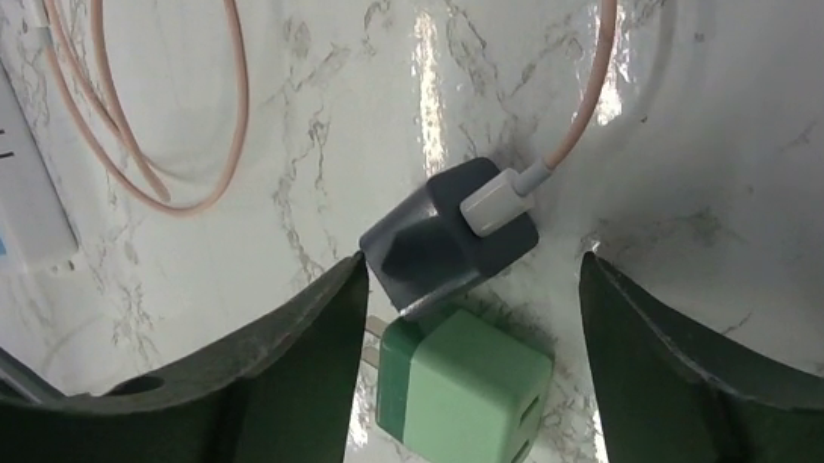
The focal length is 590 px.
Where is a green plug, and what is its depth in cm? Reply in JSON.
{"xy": [461, 391], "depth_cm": 15.4}
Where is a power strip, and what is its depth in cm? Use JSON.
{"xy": [38, 239], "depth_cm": 32.9}
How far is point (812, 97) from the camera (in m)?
0.11
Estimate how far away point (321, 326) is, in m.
0.10
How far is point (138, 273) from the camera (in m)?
0.31
